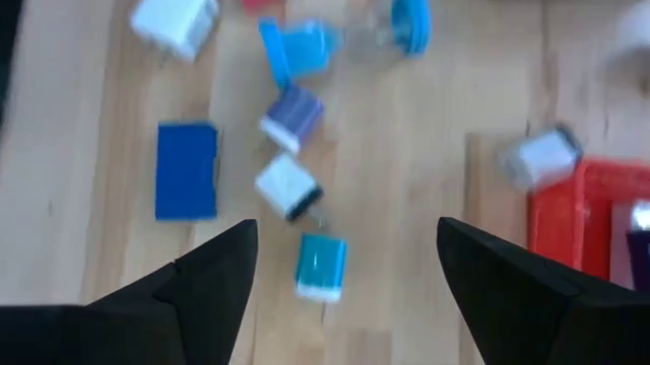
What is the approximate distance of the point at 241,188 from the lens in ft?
0.727

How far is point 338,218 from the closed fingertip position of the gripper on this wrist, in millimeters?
111

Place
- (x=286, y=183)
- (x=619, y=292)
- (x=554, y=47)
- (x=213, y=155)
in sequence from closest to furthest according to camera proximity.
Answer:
(x=619, y=292) < (x=286, y=183) < (x=213, y=155) < (x=554, y=47)

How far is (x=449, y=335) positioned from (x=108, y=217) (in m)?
0.237

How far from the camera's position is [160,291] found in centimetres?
6.1

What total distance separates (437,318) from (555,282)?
0.167 meters

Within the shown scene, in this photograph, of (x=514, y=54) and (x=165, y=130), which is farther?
(x=514, y=54)

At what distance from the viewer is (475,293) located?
0.086m

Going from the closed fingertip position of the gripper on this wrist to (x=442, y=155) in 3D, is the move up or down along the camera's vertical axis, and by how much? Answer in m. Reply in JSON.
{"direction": "up", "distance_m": 0.035}

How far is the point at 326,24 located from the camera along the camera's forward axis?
236 millimetres

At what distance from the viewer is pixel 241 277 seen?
8.8cm

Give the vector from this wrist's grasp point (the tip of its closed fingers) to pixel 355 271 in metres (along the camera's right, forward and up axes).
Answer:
(0.011, 0.107, -0.041)

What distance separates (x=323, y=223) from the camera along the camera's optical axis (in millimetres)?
219

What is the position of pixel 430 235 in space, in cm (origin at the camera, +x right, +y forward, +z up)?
(7.1, 21.9, -3.7)

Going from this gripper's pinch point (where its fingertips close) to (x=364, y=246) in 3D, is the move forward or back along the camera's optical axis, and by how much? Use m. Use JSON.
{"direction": "forward", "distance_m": 0.109}

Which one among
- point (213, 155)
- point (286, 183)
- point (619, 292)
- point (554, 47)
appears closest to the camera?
point (619, 292)

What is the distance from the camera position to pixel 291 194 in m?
0.192

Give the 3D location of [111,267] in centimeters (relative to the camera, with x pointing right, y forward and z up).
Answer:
(-13.9, 21.5, -5.7)

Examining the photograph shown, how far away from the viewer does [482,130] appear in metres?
0.228

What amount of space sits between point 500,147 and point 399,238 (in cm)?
9.4

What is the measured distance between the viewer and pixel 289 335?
0.212 m

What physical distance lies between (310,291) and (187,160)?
0.110 meters

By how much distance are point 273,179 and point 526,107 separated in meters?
0.182

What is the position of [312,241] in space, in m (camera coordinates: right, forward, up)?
(-0.006, 0.191, -0.036)

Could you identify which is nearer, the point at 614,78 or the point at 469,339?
the point at 469,339

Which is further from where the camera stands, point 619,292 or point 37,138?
point 37,138

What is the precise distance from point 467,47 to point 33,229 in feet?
1.059
